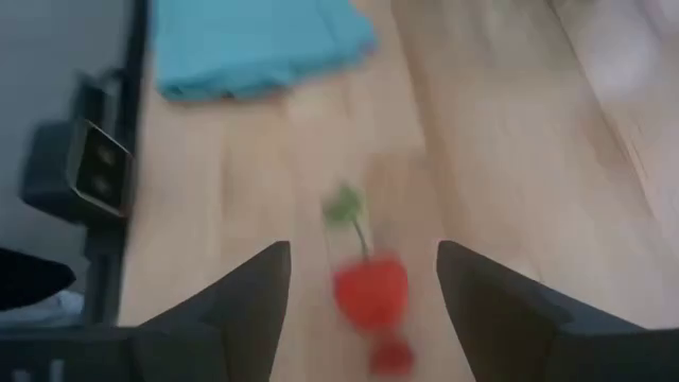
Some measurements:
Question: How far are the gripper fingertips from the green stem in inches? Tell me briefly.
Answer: My estimate: 4.2 inches.

